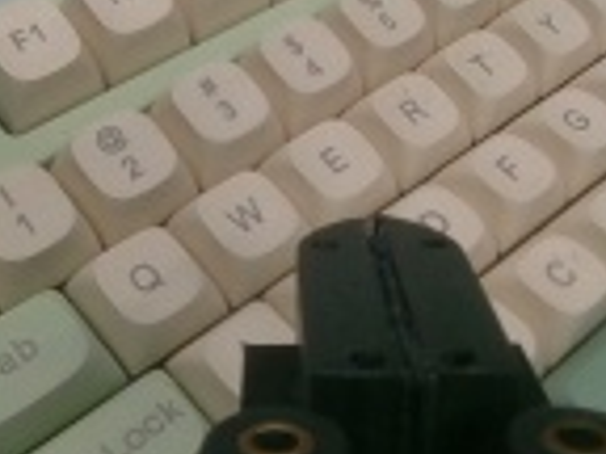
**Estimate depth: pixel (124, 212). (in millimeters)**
139 millimeters

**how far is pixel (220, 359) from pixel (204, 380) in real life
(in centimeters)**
0.4 centimeters

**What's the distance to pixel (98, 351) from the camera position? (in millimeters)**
127 millimeters

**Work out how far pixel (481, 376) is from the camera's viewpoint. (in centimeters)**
7.5 centimeters

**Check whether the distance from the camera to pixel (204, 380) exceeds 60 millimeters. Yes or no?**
yes

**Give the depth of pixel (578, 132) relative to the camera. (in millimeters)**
163 millimeters

